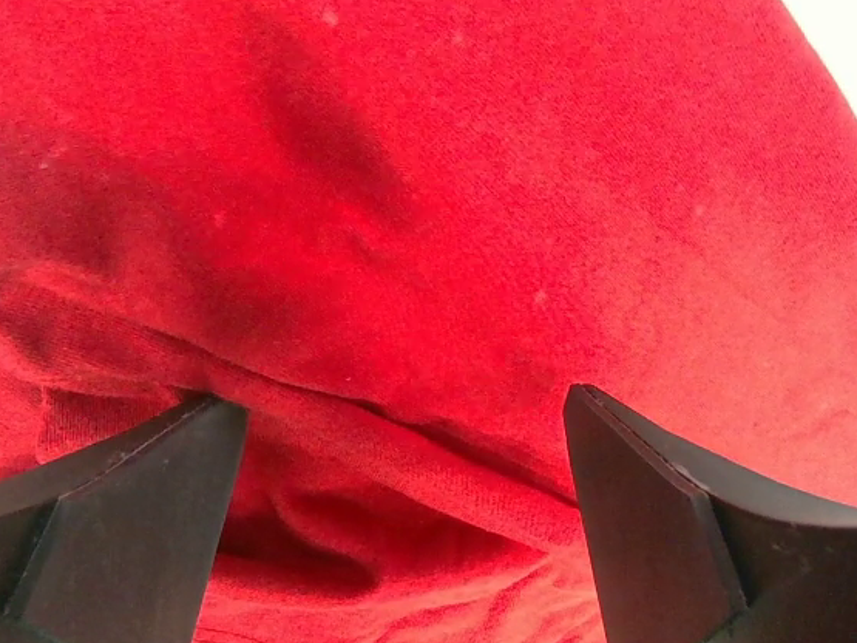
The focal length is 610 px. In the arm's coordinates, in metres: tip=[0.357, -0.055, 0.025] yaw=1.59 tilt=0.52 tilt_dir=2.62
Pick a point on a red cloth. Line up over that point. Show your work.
Red cloth: pixel (377, 197)
Spot straight below the gripper: (400, 392)
Gap right in the image ≈ -0.004 m
Gap up in the image ≈ 0.048 m
Image right, in the arm's axes = (cos(yaw), sin(yaw)) = (cos(1.59), sin(1.59)) = (-0.019, 1.000)
Image up, in the arm's axes = (-sin(yaw), cos(yaw)) = (-1.000, -0.019)
Move = gap right * image right + gap up * image up = -0.004 * (-0.019, 1.000) + 0.048 * (-1.000, -0.019) = (-0.048, -0.005) m
Target = tip + move = (0.357, -0.055) + (-0.048, -0.005) = (0.309, -0.060) m
Distance to move = sqrt((-0.048)^2 + (-0.005)^2) = 0.048 m
Lined up already (within 0.02 m)? 0.048 >= 0.02, so no
